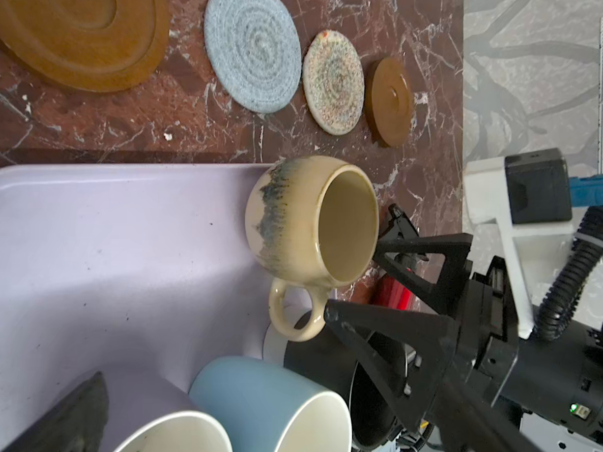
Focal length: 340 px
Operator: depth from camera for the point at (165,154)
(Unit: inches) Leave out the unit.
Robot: 9.6
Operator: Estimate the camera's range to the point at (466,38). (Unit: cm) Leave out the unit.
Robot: 74.3
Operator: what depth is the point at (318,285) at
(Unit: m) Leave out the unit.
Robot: 0.260
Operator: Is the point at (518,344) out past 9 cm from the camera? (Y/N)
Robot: Y
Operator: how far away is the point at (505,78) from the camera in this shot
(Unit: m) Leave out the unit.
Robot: 0.709
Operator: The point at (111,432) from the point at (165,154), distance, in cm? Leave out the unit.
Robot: 16.4
